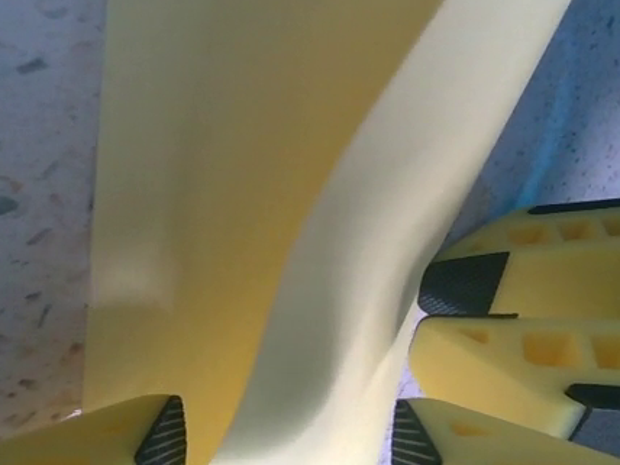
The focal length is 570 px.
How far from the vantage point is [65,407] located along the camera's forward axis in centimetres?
8.9

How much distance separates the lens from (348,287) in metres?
0.129

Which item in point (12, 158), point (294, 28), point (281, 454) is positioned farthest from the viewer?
point (281, 454)

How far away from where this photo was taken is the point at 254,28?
8.3cm

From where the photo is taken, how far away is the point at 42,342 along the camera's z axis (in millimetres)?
80

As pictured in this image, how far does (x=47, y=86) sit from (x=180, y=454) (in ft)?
0.195

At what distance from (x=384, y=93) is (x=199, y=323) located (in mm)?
56

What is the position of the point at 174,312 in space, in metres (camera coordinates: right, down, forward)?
(-0.023, 0.014, 0.096)

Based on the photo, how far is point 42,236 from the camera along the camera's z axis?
0.074 meters

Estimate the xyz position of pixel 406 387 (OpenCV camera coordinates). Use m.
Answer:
(0.030, 0.048, 0.180)

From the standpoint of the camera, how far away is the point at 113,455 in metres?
0.068

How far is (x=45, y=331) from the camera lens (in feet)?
0.262

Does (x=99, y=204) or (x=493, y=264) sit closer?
(x=99, y=204)

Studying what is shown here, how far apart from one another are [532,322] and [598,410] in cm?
2.6

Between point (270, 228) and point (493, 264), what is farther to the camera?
point (493, 264)

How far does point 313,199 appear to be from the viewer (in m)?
0.109

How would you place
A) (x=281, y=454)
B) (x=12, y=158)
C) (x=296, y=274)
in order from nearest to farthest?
(x=12, y=158), (x=296, y=274), (x=281, y=454)

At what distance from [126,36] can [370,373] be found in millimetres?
111

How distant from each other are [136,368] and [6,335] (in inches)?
0.99

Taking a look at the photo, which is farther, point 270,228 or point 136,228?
point 270,228

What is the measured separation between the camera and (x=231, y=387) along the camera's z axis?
117 millimetres

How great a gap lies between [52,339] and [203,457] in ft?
0.171

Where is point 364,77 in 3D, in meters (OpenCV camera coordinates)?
(0.010, -0.029, 0.103)
